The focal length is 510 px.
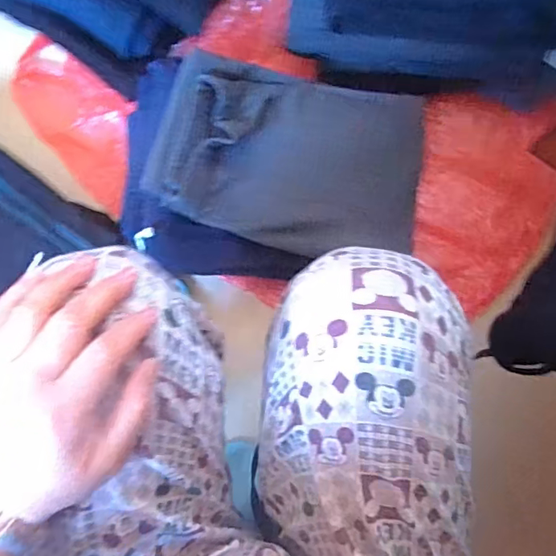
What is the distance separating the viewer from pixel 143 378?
11.38 inches

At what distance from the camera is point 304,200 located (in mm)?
642

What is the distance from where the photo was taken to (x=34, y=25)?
0.73 meters

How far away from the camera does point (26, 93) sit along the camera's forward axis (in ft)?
2.46

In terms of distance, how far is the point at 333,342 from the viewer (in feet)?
1.06

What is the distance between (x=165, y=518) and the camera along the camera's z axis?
34.5cm

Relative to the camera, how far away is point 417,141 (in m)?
0.65

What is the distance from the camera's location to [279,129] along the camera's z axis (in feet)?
2.11

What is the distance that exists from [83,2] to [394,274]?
2.006 feet

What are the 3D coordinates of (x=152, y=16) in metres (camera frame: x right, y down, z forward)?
(-0.173, -0.360, 0.707)

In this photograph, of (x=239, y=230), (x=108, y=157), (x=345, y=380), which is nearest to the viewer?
(x=345, y=380)

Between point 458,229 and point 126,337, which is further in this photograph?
point 458,229

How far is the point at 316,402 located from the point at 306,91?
454mm

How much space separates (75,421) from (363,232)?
45.2 cm

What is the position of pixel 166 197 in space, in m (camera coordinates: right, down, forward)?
(-0.132, -0.096, 0.608)

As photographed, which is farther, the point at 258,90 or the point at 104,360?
the point at 258,90

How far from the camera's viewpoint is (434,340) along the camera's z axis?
1.068ft

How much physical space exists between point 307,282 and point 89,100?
1.869 ft

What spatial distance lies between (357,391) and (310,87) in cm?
46.1

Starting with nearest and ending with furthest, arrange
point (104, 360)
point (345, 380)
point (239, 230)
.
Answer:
point (104, 360), point (345, 380), point (239, 230)

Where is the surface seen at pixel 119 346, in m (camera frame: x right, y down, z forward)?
(-0.084, 0.037, 0.273)

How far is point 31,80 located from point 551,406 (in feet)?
3.06

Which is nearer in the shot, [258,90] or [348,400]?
[348,400]
